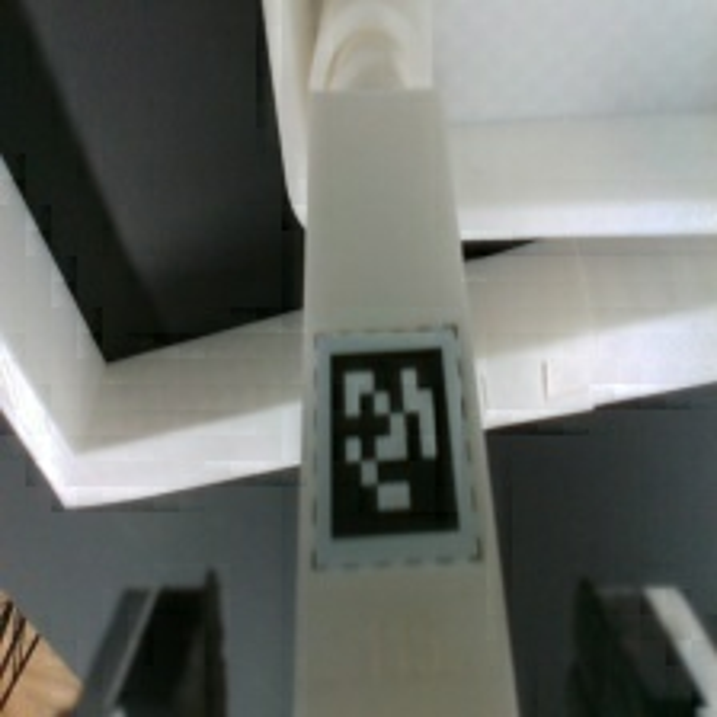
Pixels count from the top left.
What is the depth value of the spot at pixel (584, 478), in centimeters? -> Roughly 23.7 centimeters.
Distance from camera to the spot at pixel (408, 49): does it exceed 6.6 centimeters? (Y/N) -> Y
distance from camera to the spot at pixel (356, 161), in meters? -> 0.095 meters.
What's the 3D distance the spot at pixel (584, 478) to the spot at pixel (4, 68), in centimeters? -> It's about 25.3 centimeters.
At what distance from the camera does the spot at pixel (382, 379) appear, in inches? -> That's 3.1 inches.
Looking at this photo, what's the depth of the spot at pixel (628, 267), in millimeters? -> Roughly 168 millimeters.
